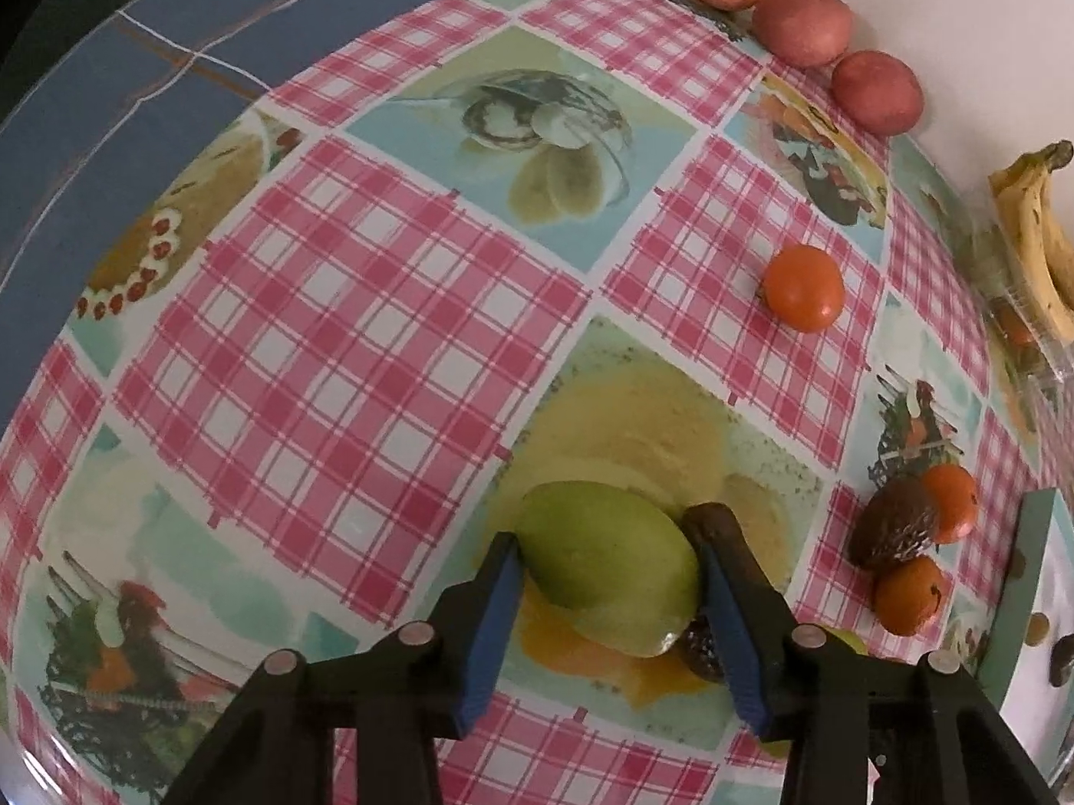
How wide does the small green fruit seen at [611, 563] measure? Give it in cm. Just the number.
3.6
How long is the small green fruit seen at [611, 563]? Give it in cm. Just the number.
5.1
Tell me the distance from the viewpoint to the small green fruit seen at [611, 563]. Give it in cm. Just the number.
10.3
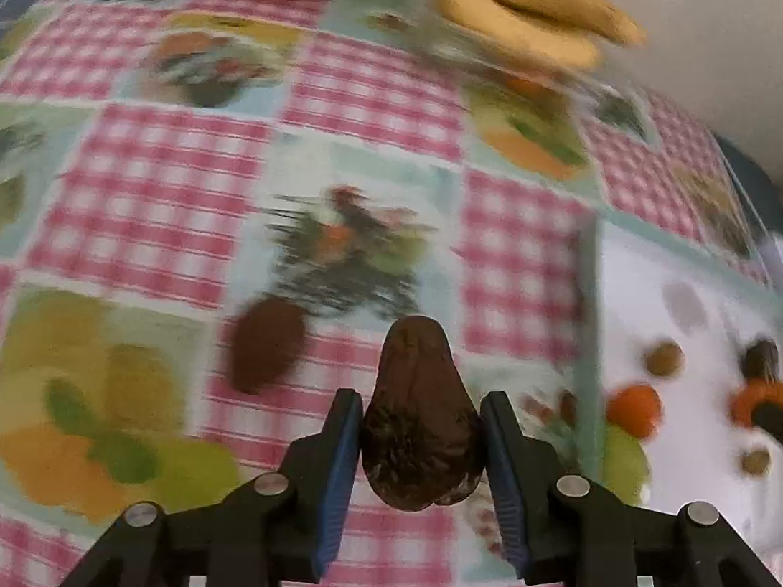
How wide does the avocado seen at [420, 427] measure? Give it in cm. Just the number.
2.9
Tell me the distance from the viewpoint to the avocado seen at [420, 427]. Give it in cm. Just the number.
10.3
